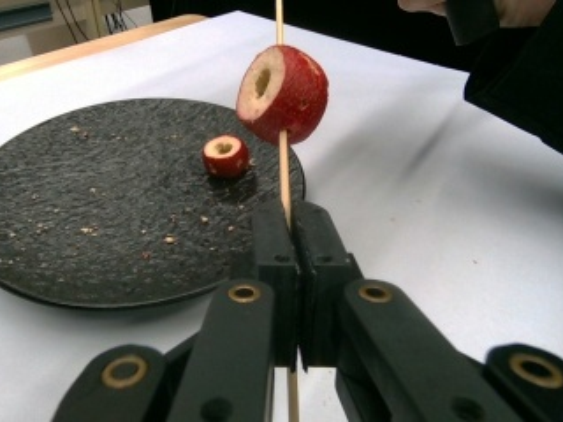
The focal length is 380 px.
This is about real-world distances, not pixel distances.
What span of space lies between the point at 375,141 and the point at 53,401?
0.30 m

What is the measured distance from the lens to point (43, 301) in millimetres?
161

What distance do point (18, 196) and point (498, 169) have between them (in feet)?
1.16

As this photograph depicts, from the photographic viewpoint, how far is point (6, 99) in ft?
1.10

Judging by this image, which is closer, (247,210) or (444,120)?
(247,210)

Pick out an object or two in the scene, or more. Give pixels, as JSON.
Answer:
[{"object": "wooden skewer", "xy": [284, 176]}]

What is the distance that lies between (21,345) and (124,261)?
0.06 metres

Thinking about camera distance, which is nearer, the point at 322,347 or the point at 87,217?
the point at 322,347

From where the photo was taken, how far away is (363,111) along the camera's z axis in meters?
0.38

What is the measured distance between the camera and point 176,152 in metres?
0.28

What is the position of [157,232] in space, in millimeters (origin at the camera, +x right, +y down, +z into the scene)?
(-73, 13, 218)

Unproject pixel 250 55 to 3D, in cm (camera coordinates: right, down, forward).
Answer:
(-3.9, -19.1, 46.7)

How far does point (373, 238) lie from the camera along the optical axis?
250mm

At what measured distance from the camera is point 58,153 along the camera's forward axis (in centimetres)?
25.8

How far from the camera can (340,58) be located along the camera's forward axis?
1.591ft

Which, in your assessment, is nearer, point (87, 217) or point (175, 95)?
point (87, 217)

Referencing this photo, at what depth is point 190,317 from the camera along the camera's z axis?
0.19 m

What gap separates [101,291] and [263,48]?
406mm
